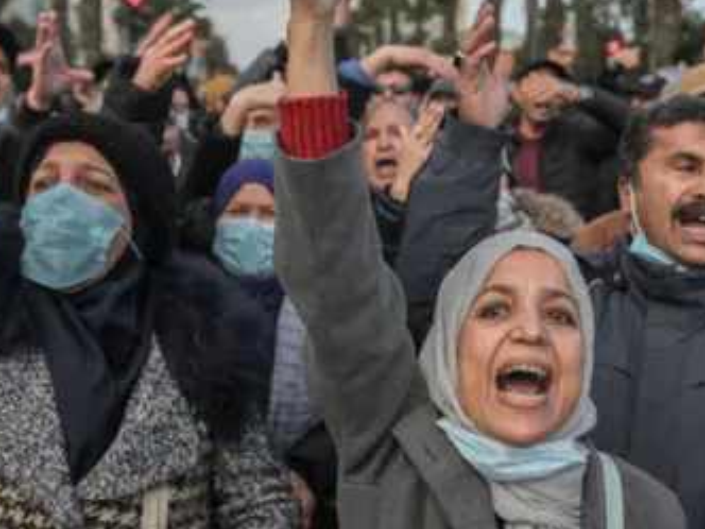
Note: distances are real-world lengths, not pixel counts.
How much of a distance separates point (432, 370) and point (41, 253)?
924mm

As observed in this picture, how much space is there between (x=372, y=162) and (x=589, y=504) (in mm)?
2721

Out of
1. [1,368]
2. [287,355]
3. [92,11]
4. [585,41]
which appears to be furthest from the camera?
[585,41]

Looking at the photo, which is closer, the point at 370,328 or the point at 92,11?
the point at 370,328

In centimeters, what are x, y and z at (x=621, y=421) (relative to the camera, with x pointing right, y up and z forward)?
(63, -37, 224)

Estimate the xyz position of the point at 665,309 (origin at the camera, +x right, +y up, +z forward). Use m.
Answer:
(0.75, -0.11, 2.29)

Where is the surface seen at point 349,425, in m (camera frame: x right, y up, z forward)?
(0.00, -0.30, 1.79)

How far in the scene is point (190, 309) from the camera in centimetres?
226

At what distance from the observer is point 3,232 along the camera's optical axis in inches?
86.9

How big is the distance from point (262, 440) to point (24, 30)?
39.1 m

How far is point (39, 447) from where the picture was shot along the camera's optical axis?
2.02 meters

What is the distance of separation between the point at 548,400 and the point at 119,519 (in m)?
0.94

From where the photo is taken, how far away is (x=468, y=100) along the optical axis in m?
2.58

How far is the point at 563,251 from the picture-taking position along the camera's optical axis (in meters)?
1.93

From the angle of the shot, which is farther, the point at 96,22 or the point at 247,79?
the point at 96,22

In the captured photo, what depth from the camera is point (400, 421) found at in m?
1.80

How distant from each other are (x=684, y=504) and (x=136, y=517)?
1.20 metres

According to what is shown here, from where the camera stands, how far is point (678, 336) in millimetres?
2238

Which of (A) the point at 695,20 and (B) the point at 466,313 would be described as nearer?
(B) the point at 466,313

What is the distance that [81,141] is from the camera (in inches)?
92.9

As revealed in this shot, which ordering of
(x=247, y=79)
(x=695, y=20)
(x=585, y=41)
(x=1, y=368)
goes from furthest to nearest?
(x=585, y=41), (x=695, y=20), (x=247, y=79), (x=1, y=368)

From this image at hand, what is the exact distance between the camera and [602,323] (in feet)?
7.65

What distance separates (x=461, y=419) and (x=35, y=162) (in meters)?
1.28
